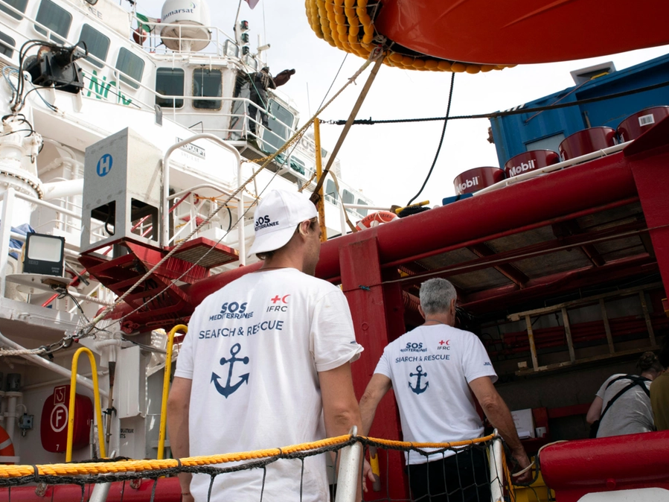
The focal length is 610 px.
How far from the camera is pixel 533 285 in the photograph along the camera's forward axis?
6622 millimetres

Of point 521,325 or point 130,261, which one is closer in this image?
point 130,261

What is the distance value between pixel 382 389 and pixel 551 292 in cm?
395

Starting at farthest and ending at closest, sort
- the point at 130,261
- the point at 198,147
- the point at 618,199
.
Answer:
the point at 198,147 → the point at 130,261 → the point at 618,199

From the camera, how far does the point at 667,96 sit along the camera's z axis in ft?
22.6

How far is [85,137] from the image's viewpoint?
36.7ft

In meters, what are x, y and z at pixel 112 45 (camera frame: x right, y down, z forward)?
(-5.88, -5.45, 15.69)

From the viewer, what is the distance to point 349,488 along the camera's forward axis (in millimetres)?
1748

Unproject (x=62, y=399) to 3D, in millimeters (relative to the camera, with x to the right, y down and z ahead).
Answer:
(-3027, 1650, 6578)

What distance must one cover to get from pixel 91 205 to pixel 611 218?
16.2ft

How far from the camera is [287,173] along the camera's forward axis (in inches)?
703

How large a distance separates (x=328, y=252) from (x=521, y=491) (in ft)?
8.22

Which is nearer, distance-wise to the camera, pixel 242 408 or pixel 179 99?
pixel 242 408

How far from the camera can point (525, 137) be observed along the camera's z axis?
7.54 m

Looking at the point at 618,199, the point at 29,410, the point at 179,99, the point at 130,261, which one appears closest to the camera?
the point at 618,199

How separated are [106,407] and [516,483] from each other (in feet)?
14.1

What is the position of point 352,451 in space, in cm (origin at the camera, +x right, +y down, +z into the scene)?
(5, 57, 174)

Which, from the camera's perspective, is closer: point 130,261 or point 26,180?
point 130,261

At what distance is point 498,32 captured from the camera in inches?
148

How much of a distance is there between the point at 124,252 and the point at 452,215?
11.1 ft

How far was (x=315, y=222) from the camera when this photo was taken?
2126 millimetres

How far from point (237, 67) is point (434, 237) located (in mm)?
14104

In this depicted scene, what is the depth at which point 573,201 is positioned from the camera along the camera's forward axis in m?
4.27
